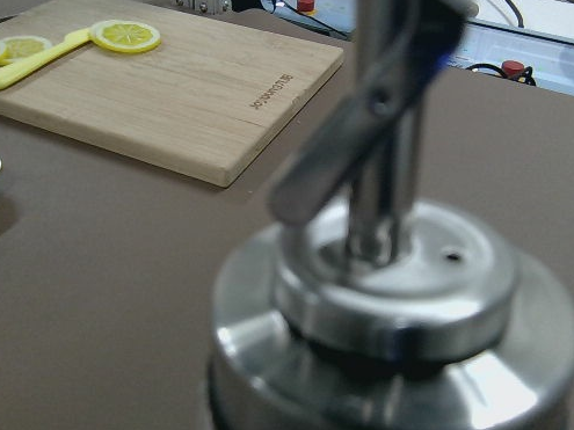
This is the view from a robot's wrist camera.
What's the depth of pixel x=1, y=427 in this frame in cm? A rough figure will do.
about 24 cm
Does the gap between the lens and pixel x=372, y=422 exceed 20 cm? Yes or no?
no
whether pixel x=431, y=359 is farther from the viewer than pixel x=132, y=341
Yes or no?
no
